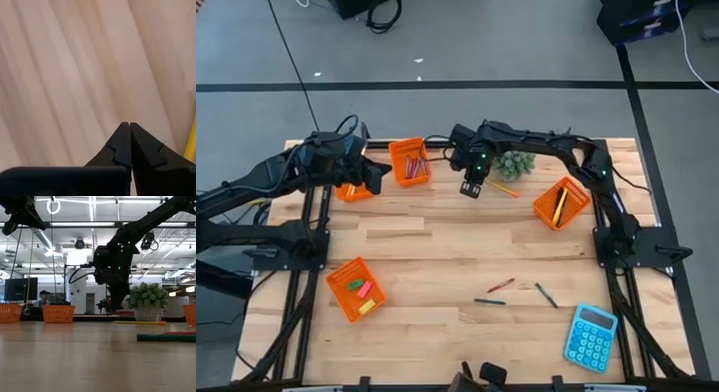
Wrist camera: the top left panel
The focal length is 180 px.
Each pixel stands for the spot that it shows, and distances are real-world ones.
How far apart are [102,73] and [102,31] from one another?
0.034 meters

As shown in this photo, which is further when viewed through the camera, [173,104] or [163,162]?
[173,104]

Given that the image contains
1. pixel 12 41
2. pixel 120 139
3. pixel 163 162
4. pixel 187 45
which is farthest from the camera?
pixel 12 41

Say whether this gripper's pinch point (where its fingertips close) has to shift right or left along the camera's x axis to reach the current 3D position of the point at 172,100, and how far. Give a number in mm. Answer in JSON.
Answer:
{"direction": "right", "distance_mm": 40}

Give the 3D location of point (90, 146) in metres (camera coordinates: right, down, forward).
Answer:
(-0.007, 0.043, 0.160)

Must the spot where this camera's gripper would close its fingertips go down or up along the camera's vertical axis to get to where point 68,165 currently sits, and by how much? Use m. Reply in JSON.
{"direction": "down", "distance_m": 0.044}

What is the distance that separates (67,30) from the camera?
0.148 meters

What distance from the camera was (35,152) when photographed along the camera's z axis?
0.566 ft

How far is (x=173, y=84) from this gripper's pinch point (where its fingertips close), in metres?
0.058

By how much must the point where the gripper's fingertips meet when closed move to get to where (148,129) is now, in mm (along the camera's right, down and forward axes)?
(22, 8, 39)

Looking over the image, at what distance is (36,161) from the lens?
6.85 inches

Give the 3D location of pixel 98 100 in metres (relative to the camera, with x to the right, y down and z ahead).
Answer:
(0.001, 0.003, 0.152)

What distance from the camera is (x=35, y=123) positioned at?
0.551 ft

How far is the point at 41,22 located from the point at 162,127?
0.439 ft

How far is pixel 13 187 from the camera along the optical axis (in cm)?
3.7

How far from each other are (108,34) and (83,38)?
2.1 centimetres

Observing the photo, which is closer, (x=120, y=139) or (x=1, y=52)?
(x=120, y=139)

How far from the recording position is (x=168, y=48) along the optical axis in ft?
0.438

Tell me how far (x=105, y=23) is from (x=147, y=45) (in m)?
0.038

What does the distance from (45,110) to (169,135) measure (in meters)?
0.111

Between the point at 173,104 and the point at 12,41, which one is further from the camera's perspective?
the point at 12,41

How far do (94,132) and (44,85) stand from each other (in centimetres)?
6.0

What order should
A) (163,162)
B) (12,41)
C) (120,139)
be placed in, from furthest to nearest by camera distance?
(12,41) > (120,139) > (163,162)

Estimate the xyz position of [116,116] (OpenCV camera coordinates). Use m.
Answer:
(0.016, 0.016, 0.150)

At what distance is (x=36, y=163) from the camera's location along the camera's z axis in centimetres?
17.4

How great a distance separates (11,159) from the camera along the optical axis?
179mm

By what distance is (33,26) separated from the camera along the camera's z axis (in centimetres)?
15.4
